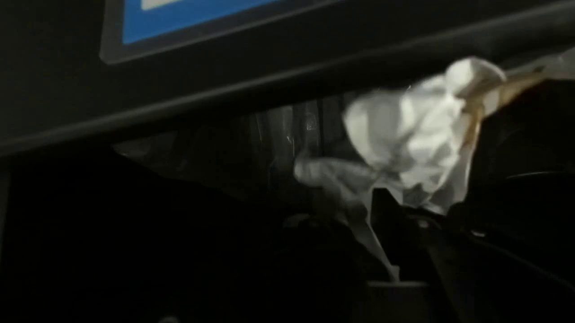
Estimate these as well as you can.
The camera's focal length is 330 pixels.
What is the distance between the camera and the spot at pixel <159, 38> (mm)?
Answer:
The depth is 104mm.
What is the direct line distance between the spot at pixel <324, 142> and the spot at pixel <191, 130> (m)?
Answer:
Just about 0.260m.
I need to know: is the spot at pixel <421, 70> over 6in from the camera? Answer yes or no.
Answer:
no
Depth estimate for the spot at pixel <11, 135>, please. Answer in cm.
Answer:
The camera is 11.5cm from the spot at pixel <11, 135>.
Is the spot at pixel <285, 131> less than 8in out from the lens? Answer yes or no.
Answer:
no
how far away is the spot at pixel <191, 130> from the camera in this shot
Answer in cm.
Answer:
About 23.1cm.
